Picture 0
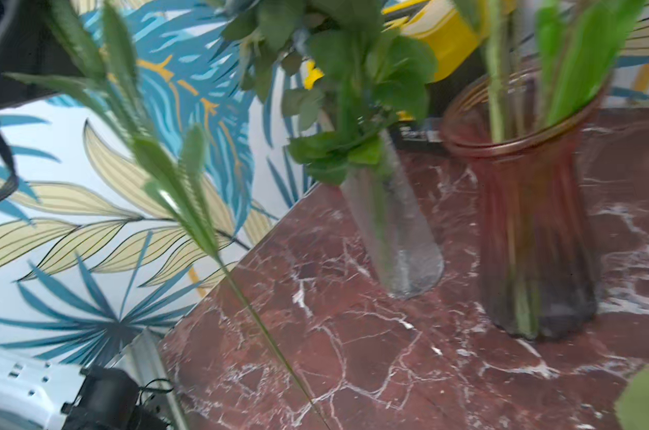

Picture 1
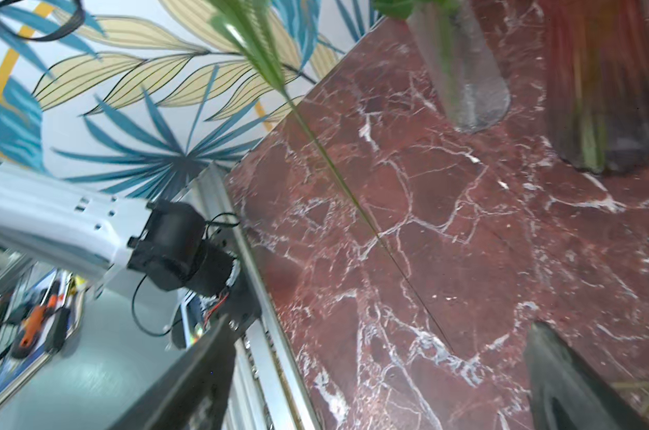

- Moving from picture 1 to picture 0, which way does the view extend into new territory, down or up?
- Up.
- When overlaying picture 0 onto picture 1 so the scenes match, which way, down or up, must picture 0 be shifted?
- Up.
